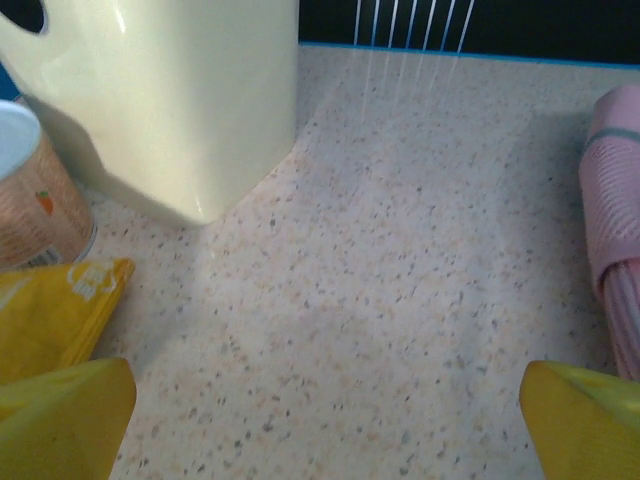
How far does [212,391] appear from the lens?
0.16m

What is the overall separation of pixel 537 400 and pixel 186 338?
0.14m

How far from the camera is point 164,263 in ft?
0.67

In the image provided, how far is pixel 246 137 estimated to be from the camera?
0.21 meters

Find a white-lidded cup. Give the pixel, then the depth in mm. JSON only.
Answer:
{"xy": [30, 190], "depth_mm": 168}

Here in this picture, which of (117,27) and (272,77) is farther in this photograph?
(272,77)

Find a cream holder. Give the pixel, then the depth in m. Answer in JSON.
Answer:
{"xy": [190, 90], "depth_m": 0.165}

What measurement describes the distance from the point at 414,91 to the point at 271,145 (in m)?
0.16

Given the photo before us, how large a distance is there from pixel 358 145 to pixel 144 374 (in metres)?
0.20

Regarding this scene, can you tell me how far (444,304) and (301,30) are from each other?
34.9 cm

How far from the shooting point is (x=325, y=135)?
0.934 feet

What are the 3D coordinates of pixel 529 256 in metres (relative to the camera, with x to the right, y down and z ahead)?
(0.115, 0.009, 0.212)

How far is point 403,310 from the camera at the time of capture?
0.617ft

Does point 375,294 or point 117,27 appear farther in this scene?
point 375,294

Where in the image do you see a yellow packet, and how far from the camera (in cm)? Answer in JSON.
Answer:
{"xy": [50, 310], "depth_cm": 14.6}

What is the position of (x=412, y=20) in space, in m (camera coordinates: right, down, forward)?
(0.094, -0.223, 0.393)

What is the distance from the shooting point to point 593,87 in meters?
0.35

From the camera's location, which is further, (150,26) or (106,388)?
(150,26)

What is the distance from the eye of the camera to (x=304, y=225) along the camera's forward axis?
224 millimetres

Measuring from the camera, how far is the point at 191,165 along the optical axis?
19.2 centimetres
